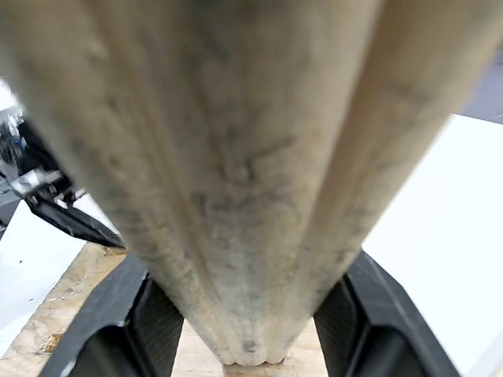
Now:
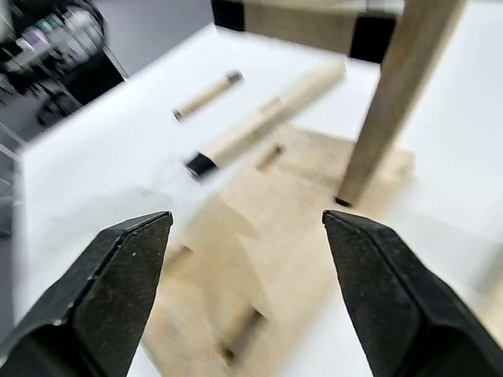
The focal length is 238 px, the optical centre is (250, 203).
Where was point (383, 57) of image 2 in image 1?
moved
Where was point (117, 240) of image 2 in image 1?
on the gripper
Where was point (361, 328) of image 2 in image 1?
on the gripper
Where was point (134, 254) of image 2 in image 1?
on the gripper
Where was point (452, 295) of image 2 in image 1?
on the gripper
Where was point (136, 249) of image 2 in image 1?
on the gripper
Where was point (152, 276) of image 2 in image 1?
on the gripper
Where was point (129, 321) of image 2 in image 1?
on the gripper
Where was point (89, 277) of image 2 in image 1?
on the gripper
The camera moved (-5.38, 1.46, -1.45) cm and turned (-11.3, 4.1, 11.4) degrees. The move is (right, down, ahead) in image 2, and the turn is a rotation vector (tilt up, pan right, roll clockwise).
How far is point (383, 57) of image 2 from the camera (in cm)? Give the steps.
Same point in image 1: it moved, so can't triangulate
Estimated depth ≈ 9.7 cm
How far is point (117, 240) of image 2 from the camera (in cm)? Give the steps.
Same point in image 1: it moves with the camera, so can't triangulate
Estimated depth ≈ 6.7 cm
